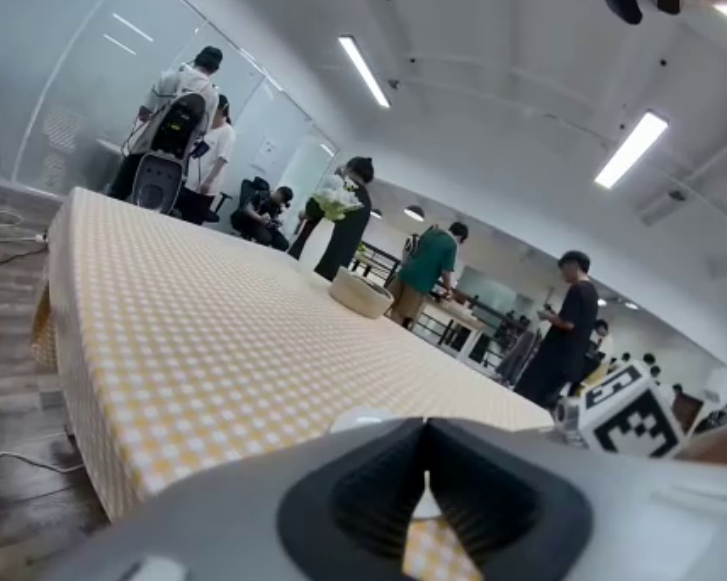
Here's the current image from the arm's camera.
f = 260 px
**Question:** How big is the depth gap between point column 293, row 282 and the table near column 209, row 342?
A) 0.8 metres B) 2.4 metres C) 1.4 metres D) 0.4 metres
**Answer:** D)

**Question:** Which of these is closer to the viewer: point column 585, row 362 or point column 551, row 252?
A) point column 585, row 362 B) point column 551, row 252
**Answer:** A)

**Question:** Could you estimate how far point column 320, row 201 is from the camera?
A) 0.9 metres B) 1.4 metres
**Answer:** A)

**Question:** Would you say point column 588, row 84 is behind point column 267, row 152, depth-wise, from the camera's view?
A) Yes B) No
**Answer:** B)

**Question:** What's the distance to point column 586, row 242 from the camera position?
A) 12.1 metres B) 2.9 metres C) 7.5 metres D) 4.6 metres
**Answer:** B)

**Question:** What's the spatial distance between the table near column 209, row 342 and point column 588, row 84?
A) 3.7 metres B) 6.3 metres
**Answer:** A)

